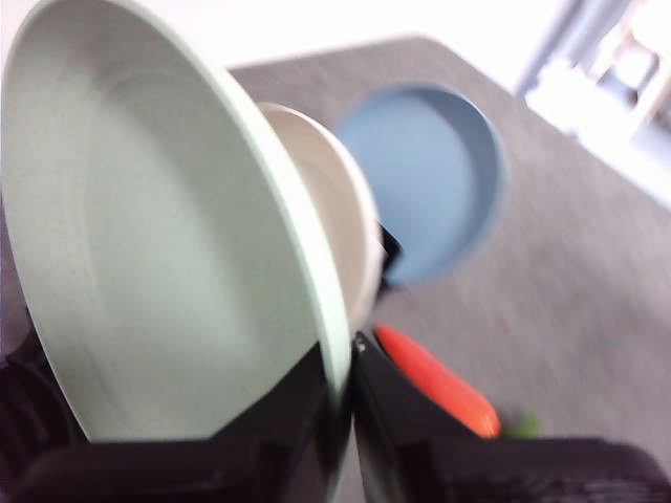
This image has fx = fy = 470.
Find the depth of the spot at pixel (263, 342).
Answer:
Depth: 6.3in.
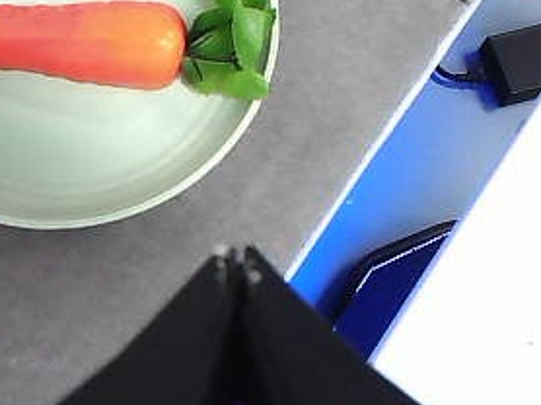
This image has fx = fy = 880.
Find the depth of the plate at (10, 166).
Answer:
Depth: 16.0in.
